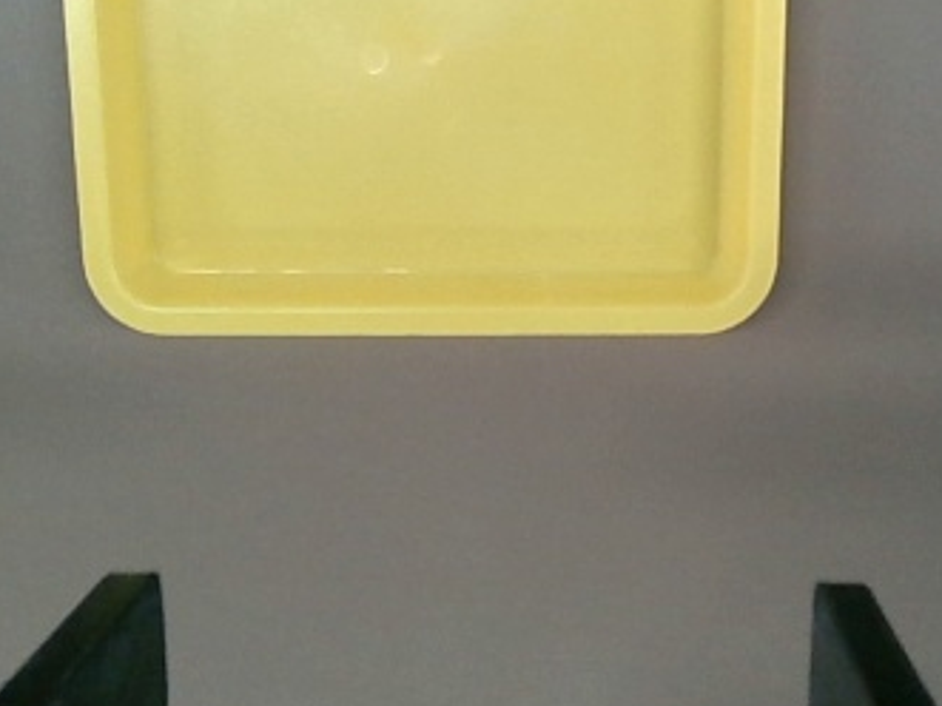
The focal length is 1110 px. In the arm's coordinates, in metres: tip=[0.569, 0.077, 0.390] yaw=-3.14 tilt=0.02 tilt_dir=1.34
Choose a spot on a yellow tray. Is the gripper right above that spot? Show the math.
Yellow tray: at (428, 32)
Spot straight below the gripper: (545, 212)
Offset right in the image ≈ -0.056 m
Offset up in the image ≈ 0.089 m
Image right, in the arm's axes = (cos(yaw), sin(yaw)) = (cos(-3.14), sin(-3.14)) = (-1.000, -0.002)
Image up, in the arm's axes = (-sin(yaw), cos(yaw)) = (0.002, -1.000)
Move = offset right * image right + offset up * image up = -0.056 * (-1.000, -0.002) + 0.089 * (0.002, -1.000) = (0.056, -0.089) m
Goal = tip + move = (0.569, 0.077) + (0.056, -0.089) = (0.625, -0.012) m
Length of the move = sqrt(0.056^2 + (-0.089)^2) = 0.105 m
Lined up (within 0.02 m)? 0.105 >= 0.02, so no
